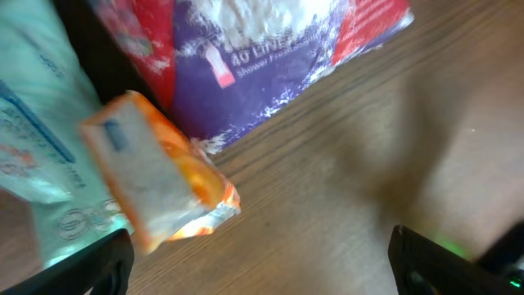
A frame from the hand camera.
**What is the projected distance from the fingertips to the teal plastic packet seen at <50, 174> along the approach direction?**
About 21 millimetres

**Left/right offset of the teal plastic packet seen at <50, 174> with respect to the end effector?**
Left: 87 millimetres

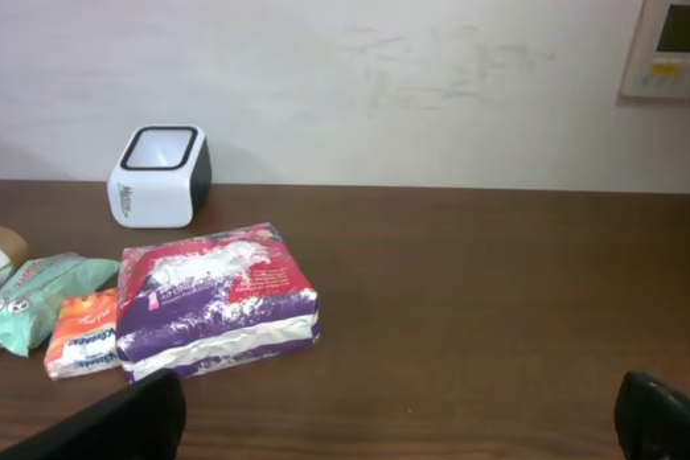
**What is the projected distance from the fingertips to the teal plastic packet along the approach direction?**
About 175 millimetres

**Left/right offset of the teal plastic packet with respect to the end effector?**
Left: 270 millimetres

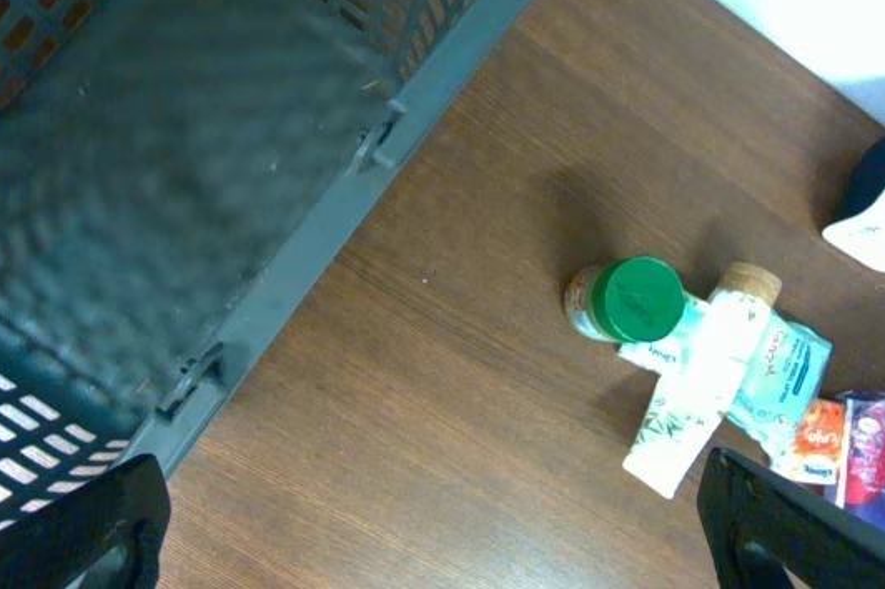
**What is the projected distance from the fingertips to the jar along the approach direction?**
About 290 millimetres

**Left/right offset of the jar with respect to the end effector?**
Right: 141 millimetres

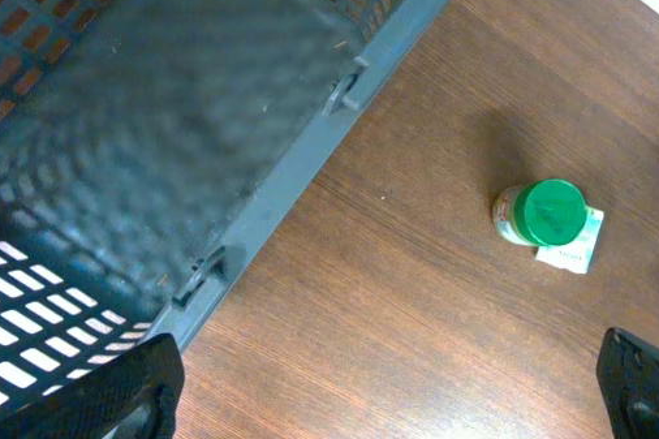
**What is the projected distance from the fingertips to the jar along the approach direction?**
About 292 millimetres

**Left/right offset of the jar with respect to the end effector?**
Right: 142 millimetres

